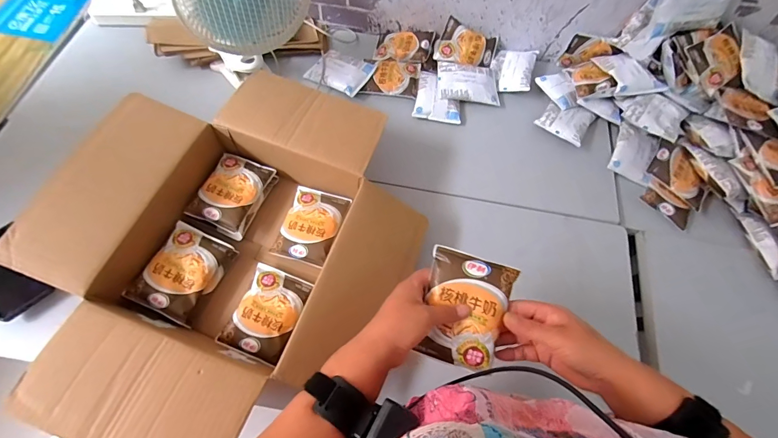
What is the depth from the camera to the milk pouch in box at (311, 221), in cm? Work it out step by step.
Edge pixels: (325, 192), (297, 259)
Physical span across the line of sight ≈ 12.5 cm
Span in the image = √((325 − 297)² + (259 − 192)²) = 73 px
Focal length ≈ 370 px
Depth = focal length × physical span / span in the image = 370 × 12.5 / 73 = 63.4 cm
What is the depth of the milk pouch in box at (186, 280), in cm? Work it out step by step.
Edge pixels: (207, 234), (154, 311)
Physical span across the line of sight ≈ 14.3 cm
Span in the image = √((207 − 154)² + (311 − 234)²) = 93 px
Depth = focal length × physical span / span in the image = 370 × 14.3 / 93 = 56.9 cm
